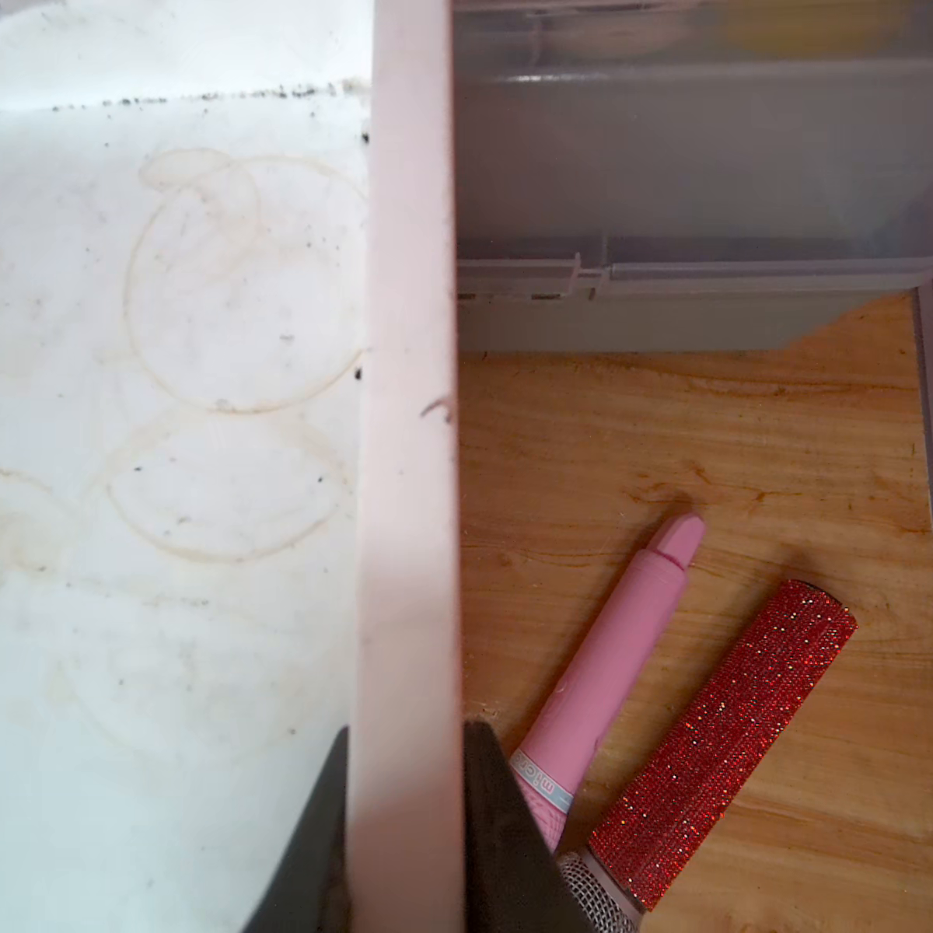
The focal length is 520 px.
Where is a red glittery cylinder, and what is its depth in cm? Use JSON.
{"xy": [649, 833], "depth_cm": 26.9}
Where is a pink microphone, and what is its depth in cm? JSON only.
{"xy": [556, 753], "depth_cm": 28.4}
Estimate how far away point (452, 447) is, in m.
0.07
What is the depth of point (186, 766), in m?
0.10
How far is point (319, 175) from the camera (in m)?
0.13
